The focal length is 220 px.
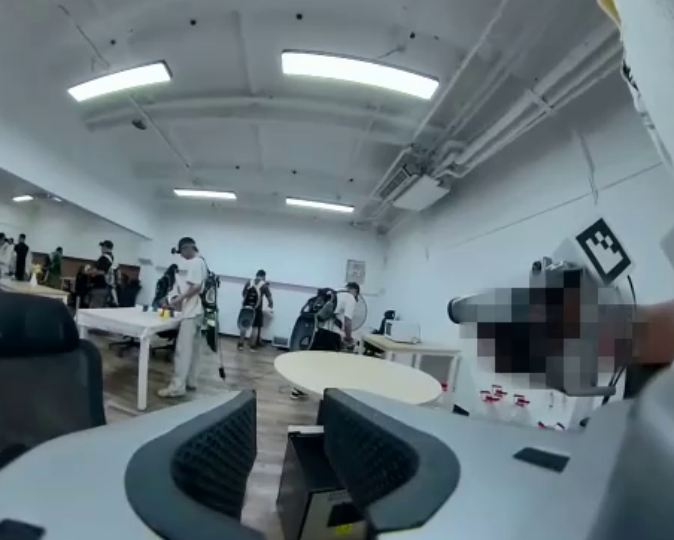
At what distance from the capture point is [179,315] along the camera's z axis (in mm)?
2338

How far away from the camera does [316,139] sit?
12.440ft

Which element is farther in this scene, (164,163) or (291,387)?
(164,163)

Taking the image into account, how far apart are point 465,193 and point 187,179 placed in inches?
247.02

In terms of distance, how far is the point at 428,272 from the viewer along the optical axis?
4.584 metres

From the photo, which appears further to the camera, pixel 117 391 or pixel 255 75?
pixel 255 75

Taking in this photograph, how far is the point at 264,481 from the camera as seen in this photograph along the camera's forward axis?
3.886 feet

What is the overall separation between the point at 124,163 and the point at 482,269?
7330 mm

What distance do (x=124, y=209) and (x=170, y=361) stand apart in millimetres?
3912

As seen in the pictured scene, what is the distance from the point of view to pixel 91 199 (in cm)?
276.4

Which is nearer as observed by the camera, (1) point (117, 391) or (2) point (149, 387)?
(1) point (117, 391)

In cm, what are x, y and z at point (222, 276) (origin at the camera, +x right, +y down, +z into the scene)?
(-318.4, 17.8, 576.7)

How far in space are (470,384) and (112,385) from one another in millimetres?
4640

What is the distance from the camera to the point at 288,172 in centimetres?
481.1

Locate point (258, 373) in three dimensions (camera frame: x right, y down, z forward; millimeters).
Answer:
(-1287, 1790, 3451)

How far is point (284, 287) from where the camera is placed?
20.724 ft

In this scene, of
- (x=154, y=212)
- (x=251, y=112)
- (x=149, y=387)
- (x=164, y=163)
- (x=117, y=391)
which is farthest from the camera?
(x=154, y=212)

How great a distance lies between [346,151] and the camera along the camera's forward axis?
4.124 metres

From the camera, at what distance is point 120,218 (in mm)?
3697

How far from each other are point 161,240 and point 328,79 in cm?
600.5

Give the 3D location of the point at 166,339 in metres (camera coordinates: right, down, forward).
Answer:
(-3.290, 1.380, 3.479)

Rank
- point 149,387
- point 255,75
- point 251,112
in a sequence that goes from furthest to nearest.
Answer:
point 251,112 > point 255,75 > point 149,387

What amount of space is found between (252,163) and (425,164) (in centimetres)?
349.4
